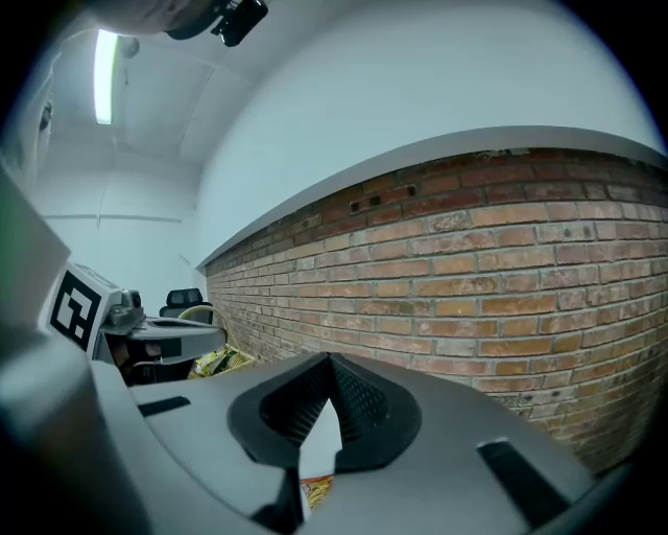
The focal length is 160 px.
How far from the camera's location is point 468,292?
34.2 cm

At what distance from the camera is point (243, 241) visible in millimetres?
1065

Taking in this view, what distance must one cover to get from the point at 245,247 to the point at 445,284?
1.157 metres

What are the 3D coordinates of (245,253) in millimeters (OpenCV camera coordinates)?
(-606, -171, 1044)

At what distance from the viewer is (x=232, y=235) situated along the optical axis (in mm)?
857

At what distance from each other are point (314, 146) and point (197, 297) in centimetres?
162.4

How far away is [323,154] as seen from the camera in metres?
0.427

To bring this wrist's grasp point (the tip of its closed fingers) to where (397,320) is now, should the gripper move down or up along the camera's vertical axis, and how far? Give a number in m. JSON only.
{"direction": "down", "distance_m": 0.080}

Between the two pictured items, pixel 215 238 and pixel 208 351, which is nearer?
pixel 208 351

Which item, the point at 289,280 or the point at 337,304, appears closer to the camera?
the point at 337,304

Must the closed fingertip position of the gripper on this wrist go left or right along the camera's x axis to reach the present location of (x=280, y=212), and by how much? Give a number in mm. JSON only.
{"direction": "left", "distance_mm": 212}

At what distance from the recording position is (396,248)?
0.458m

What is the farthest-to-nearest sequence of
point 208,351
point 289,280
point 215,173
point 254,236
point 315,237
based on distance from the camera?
point 215,173 → point 254,236 → point 289,280 → point 315,237 → point 208,351

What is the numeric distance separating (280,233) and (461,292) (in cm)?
80.2

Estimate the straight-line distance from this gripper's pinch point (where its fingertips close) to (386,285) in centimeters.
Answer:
41.6

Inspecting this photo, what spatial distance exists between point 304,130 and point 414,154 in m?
0.433

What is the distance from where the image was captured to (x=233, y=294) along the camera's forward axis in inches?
48.07

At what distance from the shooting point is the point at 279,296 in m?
0.810

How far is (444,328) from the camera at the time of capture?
14.90 inches

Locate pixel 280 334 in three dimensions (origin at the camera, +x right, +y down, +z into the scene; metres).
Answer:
(-0.278, 0.318, 0.824)

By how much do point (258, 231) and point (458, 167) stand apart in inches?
40.18

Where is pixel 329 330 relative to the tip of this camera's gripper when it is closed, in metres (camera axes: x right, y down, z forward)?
(0.002, 0.163, 0.514)

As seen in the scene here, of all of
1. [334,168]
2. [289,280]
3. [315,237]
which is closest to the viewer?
[334,168]

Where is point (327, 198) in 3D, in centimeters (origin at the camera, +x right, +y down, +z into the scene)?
(-1.4, -32.2, 60.2)

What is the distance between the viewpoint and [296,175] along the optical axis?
49.9 centimetres

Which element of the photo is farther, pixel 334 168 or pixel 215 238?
pixel 215 238

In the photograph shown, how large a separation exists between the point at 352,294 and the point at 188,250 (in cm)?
249.7
